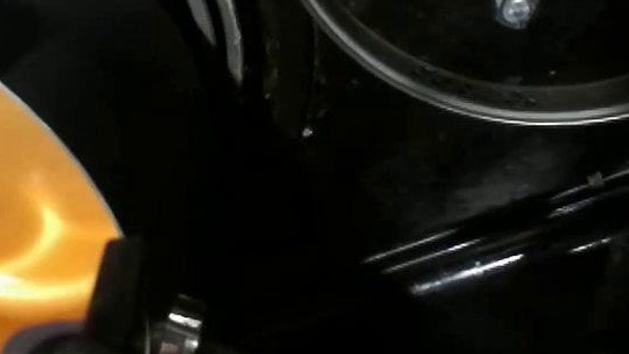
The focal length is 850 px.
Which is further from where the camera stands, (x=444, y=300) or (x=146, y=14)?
(x=444, y=300)

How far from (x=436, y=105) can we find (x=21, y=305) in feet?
0.665

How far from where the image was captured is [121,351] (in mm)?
119

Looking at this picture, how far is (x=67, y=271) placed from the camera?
1.217ft

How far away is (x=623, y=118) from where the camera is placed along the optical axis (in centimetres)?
36.2

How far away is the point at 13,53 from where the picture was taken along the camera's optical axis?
231mm

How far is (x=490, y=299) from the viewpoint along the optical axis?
425mm

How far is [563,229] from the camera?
1.323 feet

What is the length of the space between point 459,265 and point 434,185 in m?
0.046

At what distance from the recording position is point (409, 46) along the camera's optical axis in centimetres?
36.2

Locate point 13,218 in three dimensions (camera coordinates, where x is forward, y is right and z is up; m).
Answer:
(0.360, -0.132, -0.018)

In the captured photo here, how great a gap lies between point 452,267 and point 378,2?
0.139 metres

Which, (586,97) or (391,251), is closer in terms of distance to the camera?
(586,97)

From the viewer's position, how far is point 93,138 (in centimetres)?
24.1

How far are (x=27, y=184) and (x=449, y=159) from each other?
187 mm

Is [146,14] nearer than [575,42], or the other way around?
[146,14]

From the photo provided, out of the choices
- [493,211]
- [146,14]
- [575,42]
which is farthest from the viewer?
[493,211]

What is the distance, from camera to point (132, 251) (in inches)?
5.74

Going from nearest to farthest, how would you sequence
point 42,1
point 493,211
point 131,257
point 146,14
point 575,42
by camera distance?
point 131,257 < point 42,1 < point 146,14 < point 575,42 < point 493,211

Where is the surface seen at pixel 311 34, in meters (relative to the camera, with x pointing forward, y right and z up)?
(0.364, -0.002, 0.061)

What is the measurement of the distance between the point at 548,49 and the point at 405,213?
0.324 feet

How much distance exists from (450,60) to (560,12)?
0.046 metres

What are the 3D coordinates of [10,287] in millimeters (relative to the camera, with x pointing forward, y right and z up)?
(374, -138, -51)
